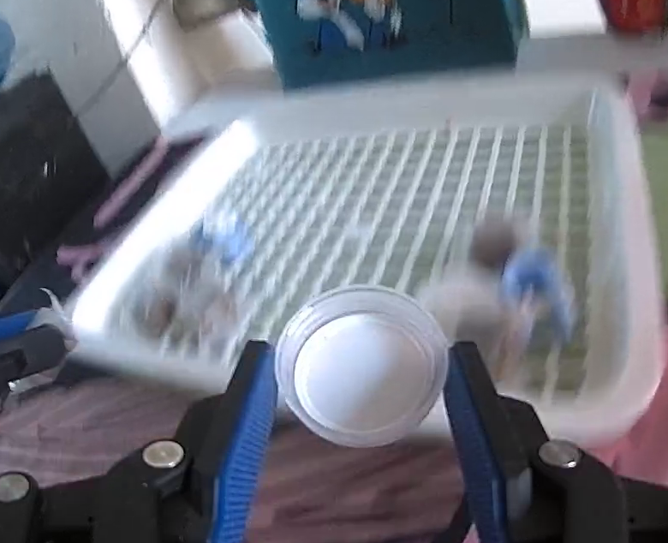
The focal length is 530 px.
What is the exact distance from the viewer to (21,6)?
0.529 meters

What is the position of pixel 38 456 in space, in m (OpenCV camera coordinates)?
(-0.175, 0.113, 0.263)

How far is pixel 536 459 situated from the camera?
0.079 meters

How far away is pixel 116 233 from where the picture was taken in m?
0.426

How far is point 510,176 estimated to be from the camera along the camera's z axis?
29.5cm

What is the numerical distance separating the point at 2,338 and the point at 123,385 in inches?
4.05

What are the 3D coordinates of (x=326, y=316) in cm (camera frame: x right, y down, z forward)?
(-0.2, 1.2, 13.4)

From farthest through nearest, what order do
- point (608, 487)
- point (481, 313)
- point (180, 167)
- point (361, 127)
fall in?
point (180, 167) → point (361, 127) → point (481, 313) → point (608, 487)

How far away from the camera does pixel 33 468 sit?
257 mm

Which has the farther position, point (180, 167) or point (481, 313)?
point (180, 167)

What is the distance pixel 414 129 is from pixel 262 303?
174 mm

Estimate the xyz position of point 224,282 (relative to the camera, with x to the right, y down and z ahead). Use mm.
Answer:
(-64, 7, 306)

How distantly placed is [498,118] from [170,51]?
462 millimetres

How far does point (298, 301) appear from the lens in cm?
27.6

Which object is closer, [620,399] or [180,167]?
[620,399]

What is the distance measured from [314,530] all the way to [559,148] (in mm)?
256

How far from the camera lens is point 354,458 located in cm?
21.2

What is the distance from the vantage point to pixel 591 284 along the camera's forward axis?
219mm

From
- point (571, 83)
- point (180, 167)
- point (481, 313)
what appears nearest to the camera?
point (481, 313)

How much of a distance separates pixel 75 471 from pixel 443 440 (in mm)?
194

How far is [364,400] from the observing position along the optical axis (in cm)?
12.7

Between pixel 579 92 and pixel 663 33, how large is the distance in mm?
218

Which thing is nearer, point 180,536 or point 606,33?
point 180,536
